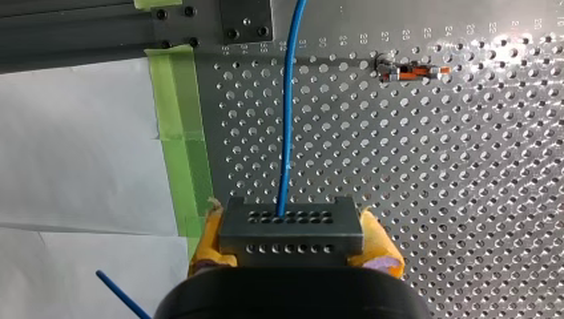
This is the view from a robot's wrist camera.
Where along the depth axis is point [515, 293], counting from the camera? Use a full sentence.
The distance between the camera and point [515, 293] comes out to 45.9 cm.
Where along the depth axis is point [154, 193], counting from the camera? Use a full sentence.
The distance between the camera and point [154, 193] comes out to 47.0 cm.
Where along the depth axis is point [197, 116], counting from the camera? Use a full sentence.
The distance between the camera and point [197, 116] comes out to 43.7 cm.
Where along the depth axis is point [319, 186], counting from the camera? Use a full sentence.
The distance between the camera and point [319, 186] comes out to 44.4 cm.
Where along the depth axis is point [448, 255], counting from the camera? Use a full sentence.
The distance between the camera and point [448, 255] comes out to 45.2 cm.
Where along the depth axis is point [413, 235], counting from the camera? Use a full sentence.
The distance between the camera and point [413, 235] comes out to 45.3 cm.
